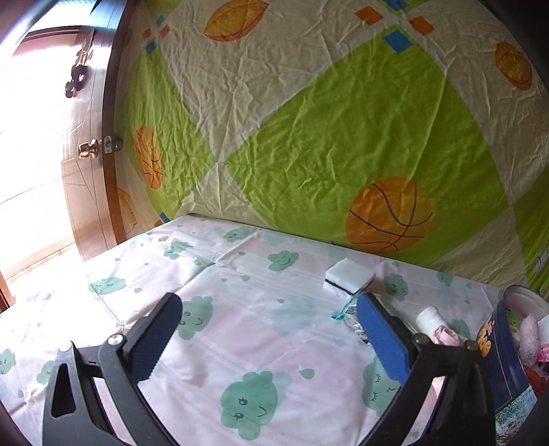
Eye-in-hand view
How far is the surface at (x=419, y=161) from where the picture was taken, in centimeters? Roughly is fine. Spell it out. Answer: twenty-three centimetres
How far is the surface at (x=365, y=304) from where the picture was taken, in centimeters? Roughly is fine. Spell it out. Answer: ten centimetres
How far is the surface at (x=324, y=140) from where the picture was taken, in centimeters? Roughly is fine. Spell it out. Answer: twenty-eight centimetres
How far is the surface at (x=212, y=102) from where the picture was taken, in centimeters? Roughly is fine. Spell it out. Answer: thirty-three centimetres
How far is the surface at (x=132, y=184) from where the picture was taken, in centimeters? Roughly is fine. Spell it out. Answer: fifty-eight centimetres
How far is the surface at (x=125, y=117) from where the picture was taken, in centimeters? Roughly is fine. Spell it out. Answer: forty-four centimetres
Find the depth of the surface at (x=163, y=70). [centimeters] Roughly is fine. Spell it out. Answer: thirty-three centimetres
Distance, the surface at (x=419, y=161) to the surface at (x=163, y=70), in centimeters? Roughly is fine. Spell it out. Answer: fifty-five centimetres
